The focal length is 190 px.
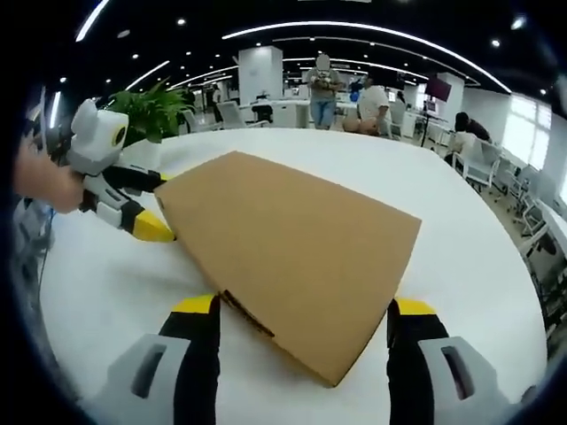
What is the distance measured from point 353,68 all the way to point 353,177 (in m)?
6.299

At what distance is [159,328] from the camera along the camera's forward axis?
142 millimetres

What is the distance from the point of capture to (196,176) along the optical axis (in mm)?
225

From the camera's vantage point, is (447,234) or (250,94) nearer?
(447,234)

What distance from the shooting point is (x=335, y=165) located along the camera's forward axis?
0.478 m

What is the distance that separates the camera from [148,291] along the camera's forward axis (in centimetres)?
17.7

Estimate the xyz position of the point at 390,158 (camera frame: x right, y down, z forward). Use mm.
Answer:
(313, -194, 551)

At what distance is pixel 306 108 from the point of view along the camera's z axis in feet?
9.799

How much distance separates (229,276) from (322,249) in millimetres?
63

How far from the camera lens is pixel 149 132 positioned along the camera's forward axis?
406 mm

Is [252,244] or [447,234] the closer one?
[252,244]

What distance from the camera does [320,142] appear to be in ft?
2.149

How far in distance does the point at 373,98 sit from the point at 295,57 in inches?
171.73

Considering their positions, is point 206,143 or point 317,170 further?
point 206,143

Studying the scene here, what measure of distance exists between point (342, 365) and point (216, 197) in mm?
181

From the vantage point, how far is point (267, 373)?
124 mm

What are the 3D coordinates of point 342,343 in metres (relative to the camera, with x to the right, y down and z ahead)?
(0.023, 0.064, 0.075)

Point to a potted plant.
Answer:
[151, 111]
